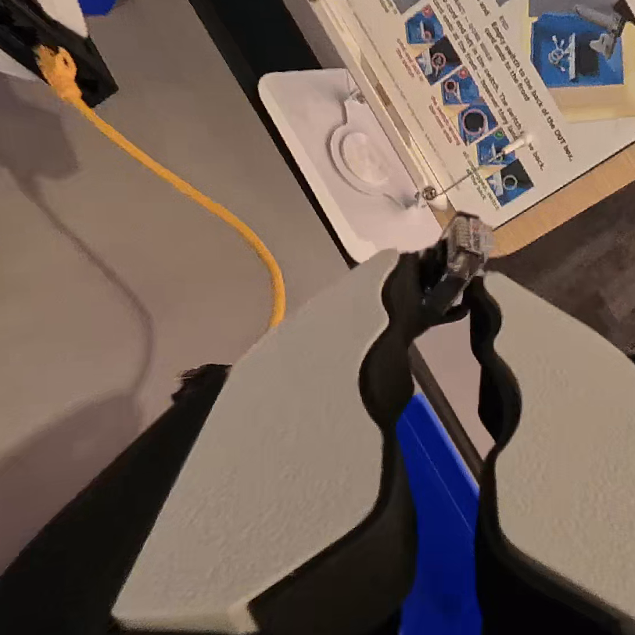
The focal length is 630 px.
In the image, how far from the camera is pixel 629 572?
6.1 centimetres

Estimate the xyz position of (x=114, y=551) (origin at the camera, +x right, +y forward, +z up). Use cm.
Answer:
(-2.1, 7.4, -2.5)

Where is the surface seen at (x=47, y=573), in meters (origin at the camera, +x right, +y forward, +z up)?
(-0.027, 0.073, -0.027)

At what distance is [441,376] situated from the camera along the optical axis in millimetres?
637

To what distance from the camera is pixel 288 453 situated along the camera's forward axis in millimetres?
83

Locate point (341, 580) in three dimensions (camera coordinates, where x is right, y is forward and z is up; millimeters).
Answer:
(3, 67, -28)

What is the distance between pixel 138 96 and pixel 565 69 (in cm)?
36.2

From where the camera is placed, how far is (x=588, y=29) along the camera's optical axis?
0.443 metres

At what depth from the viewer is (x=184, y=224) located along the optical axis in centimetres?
56.2

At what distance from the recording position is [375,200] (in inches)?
26.66

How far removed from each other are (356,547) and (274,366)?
0.036 metres

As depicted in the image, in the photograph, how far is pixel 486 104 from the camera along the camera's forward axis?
0.494m

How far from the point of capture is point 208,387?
9.7 centimetres

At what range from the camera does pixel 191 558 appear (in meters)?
0.072
